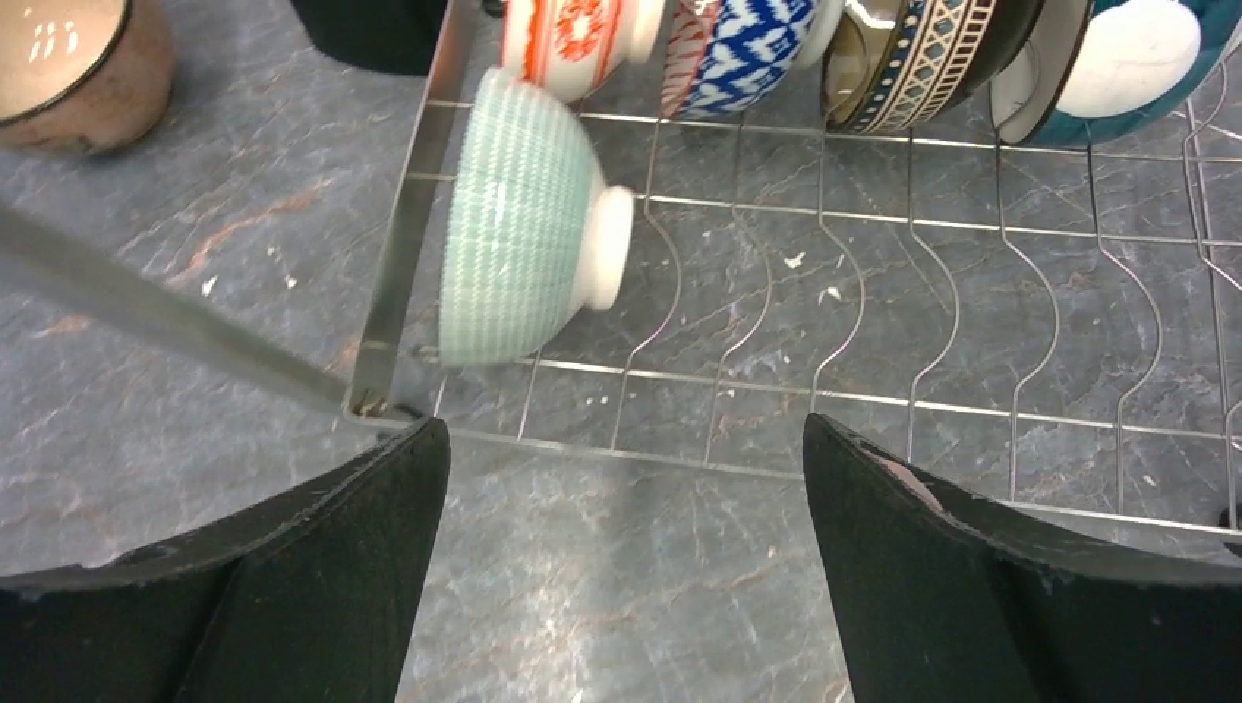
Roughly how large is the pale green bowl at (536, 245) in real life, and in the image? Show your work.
Real span ≈ 8.8 cm
Edges: (518, 356), (560, 103)
Span in the image = sqrt((560 - 518)^2 + (356 - 103)^2) = 256 px
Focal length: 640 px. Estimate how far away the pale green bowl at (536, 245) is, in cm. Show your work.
Distance = focal length * real span / span in the image = 640 * 8.8 / 256 = 22.0 cm
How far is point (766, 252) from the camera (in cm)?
32.2
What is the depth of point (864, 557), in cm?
11.0
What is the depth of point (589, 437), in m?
0.303
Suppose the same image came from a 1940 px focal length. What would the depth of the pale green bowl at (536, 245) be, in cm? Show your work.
Distance = focal length * real span / span in the image = 1940 * 8.8 / 256 = 66.7 cm
